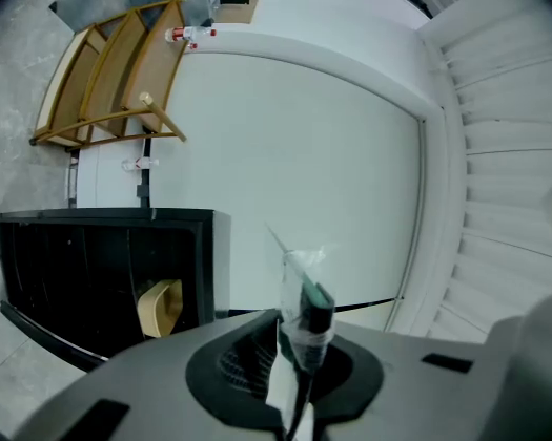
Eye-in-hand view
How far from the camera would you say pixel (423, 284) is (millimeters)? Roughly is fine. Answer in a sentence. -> Pixel (423, 284) is at a depth of 1073 mm.
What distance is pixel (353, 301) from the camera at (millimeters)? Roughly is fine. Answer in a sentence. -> The camera sees pixel (353, 301) at a depth of 1160 mm.
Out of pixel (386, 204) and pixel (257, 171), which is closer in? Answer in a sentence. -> For pixel (386, 204) versus pixel (257, 171), closer to the camera is pixel (257, 171).
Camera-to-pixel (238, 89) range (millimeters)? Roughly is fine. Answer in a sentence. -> The depth of pixel (238, 89) is 817 mm.
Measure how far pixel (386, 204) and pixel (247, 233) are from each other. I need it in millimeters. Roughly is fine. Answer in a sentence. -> Taking depth into account, pixel (386, 204) and pixel (247, 233) are 1065 mm apart.
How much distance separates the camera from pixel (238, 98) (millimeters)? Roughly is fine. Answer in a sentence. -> The z-distance from the camera to pixel (238, 98) is 826 mm.
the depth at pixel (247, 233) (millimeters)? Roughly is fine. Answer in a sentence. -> Pixel (247, 233) sits 947 mm from the camera.
